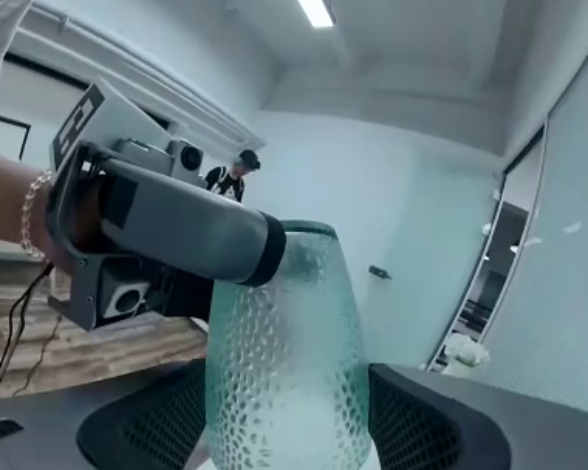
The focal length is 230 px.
Q1. Compare the depth of the point at column 225, row 101 and the point at column 489, row 240; which is closer to the camera?
A1. Looks like the point at column 489, row 240.

Q2. What distance is the point at column 378, row 333 from the camera at?
A2. The point at column 378, row 333 sits about 7.0 feet away.

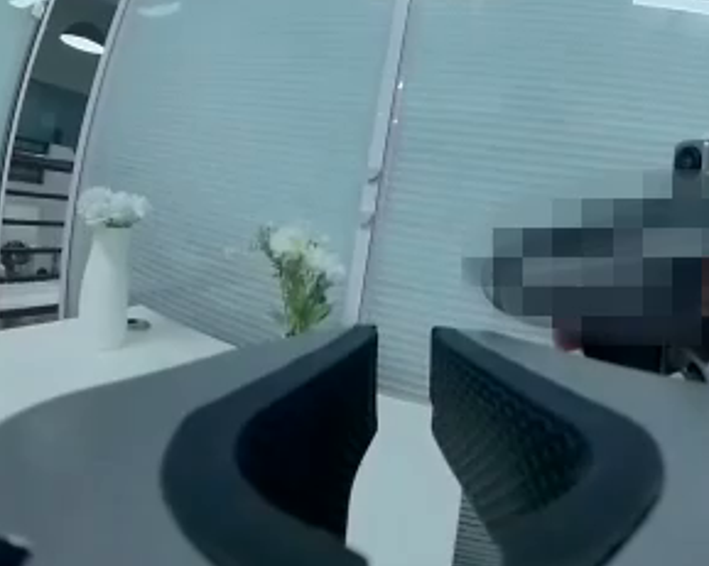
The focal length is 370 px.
Q3. Compare the depth of the white vase at column 106, row 268 and the point at column 192, row 170; which is closer to the camera?
A3. Looks like the white vase at column 106, row 268.

Q4. What distance is the point at column 442, row 113 from the camera at?
A4. The point at column 442, row 113 sits about 2.2 feet away.

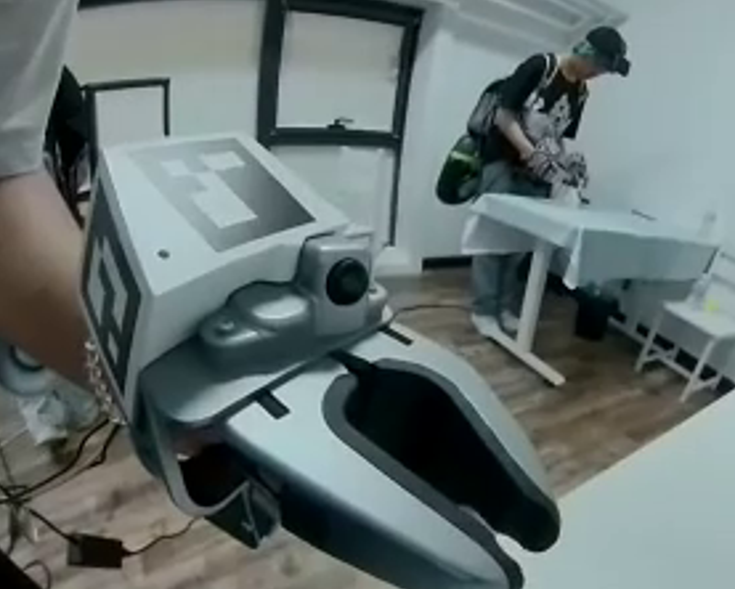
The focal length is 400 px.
Q5. Compare the depth of the point at column 563, row 388 and the distant desk at column 603, row 240; which is closer to the camera?
A5. Looks like the distant desk at column 603, row 240.

Q6. What distance is the point at column 593, row 218 from the camera at?
A6. The point at column 593, row 218 sits about 5.2 feet away.

